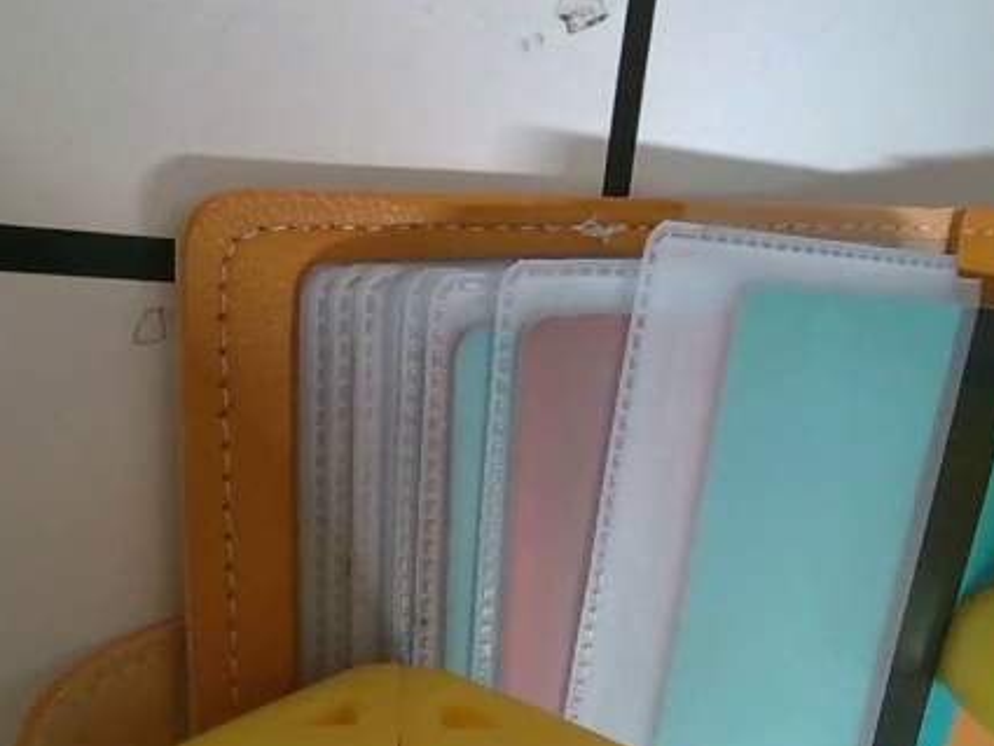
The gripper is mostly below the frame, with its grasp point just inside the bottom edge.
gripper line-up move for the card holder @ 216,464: left 2 centimeters, up 3 centimeters
